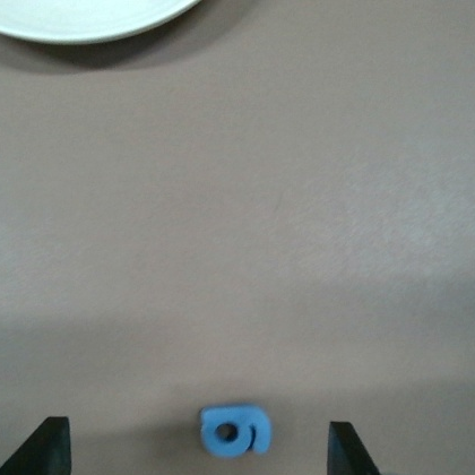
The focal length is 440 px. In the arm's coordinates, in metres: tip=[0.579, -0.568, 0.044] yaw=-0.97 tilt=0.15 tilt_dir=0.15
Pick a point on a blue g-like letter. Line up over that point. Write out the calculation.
Blue g-like letter: pixel (235, 432)
Going straight down, the gripper lands at: (200, 410)
Error right in the image ~ 0.017 m
Error up in the image ~ -0.012 m
Image right, in the arm's axes = (cos(yaw), sin(yaw)) = (cos(-0.97), sin(-0.97)) = (0.565, -0.825)
Image up, in the arm's axes = (-sin(yaw), cos(yaw)) = (0.825, 0.565)
Move = error right * image right + error up * image up = 0.017 * (0.565, -0.825) + (-0.012) * (0.825, 0.565) = (0.000, -0.021) m
Target = tip + move = (0.579, -0.568) + (0.000, -0.021) = (0.579, -0.589) m
Length of the move = sqrt(0.000**2 + (-0.021)**2) = 0.021 m
Lined up already (within 0.02 m)? 0.021 >= 0.02, so no
